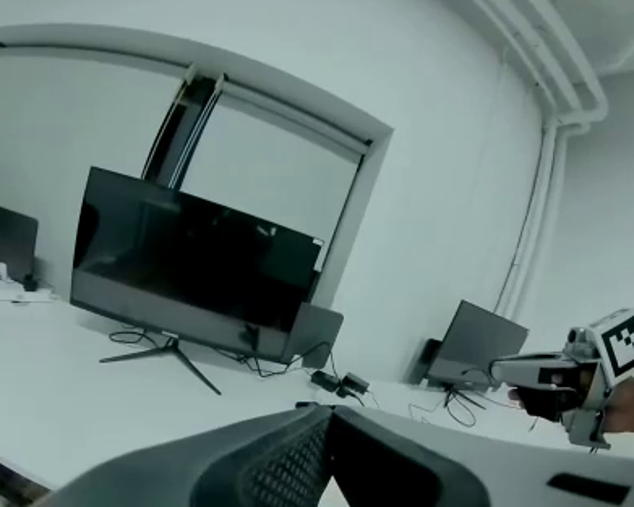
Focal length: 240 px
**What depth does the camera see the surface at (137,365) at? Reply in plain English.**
The camera is 53.1 cm from the surface at (137,365).

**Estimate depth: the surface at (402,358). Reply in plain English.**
The surface at (402,358) sits about 109.8 cm away.

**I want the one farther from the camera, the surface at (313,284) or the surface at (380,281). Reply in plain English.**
The surface at (313,284) is further away.

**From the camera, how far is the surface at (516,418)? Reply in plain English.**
85.9 cm or so.

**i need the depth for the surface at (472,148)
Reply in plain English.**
The surface at (472,148) sits about 113.8 cm away.

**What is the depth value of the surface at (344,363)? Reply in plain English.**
The camera is 99.1 cm from the surface at (344,363).

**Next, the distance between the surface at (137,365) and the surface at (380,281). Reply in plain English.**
They're about 90.9 cm apart.

